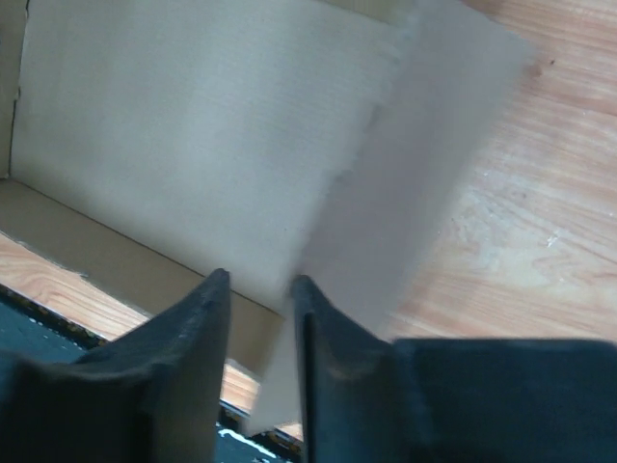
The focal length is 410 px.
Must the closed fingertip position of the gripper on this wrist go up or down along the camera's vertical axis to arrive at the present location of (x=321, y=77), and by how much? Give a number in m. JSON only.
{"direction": "up", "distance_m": 0.101}

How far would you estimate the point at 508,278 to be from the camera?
226 millimetres

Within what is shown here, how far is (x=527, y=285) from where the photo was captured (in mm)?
225

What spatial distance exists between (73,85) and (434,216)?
0.800ft

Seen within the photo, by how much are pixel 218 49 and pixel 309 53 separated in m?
0.05

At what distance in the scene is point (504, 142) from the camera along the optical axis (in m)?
0.21

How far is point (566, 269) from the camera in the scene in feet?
0.72

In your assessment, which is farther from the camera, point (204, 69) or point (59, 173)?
point (59, 173)

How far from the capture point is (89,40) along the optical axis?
252 millimetres

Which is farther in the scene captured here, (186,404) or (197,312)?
(197,312)

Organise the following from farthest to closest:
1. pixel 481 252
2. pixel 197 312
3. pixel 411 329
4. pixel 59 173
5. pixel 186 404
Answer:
pixel 59 173
pixel 411 329
pixel 481 252
pixel 197 312
pixel 186 404

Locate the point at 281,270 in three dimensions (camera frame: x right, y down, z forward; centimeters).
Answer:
(-1.8, 2.4, 25.8)

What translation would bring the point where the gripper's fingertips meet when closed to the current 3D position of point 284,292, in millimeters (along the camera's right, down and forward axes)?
(2, 21, 112)

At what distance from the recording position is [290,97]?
23.1 centimetres

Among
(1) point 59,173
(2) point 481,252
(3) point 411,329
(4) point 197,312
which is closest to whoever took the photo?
(4) point 197,312

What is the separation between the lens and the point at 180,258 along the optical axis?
0.27 m

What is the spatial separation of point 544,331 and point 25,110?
35.8 cm

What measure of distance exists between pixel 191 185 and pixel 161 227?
0.124 ft

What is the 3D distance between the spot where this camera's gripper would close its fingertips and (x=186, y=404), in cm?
7.2

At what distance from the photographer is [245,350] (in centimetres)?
23.3

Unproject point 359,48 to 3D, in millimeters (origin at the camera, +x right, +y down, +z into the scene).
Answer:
(26, -95, 217)

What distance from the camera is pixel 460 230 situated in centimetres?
22.6

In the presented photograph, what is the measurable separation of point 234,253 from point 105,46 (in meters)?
0.15

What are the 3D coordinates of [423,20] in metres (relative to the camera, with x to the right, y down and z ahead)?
(0.056, -0.103, 0.205)

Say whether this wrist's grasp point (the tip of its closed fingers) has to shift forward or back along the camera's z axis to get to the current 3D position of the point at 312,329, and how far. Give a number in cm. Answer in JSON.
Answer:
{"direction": "back", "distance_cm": 5.7}

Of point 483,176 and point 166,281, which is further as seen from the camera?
point 166,281

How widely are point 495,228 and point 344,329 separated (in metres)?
0.16
